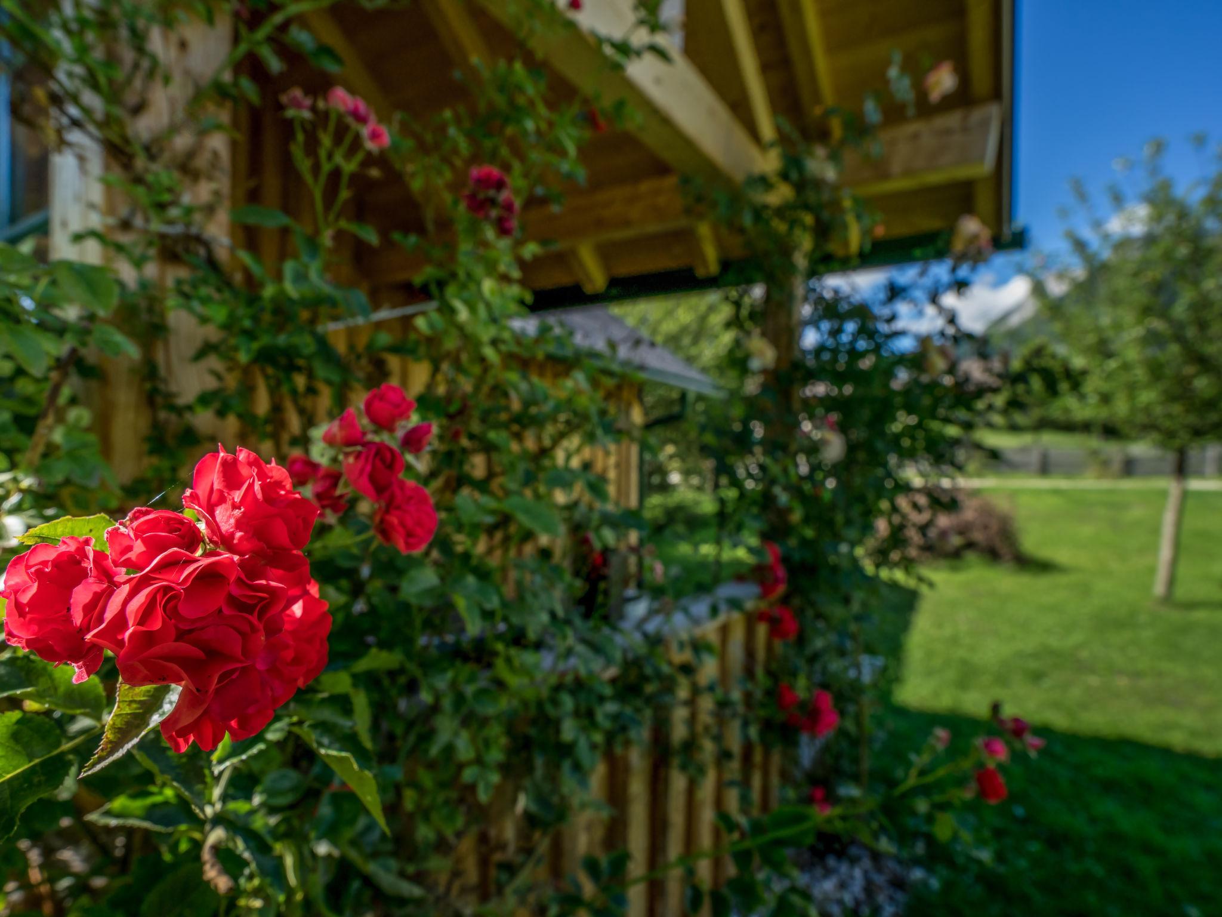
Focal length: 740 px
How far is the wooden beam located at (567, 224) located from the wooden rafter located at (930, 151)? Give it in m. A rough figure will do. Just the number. 1.38
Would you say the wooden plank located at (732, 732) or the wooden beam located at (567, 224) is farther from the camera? wooden beam
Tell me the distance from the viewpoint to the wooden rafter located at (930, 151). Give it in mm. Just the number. 2711
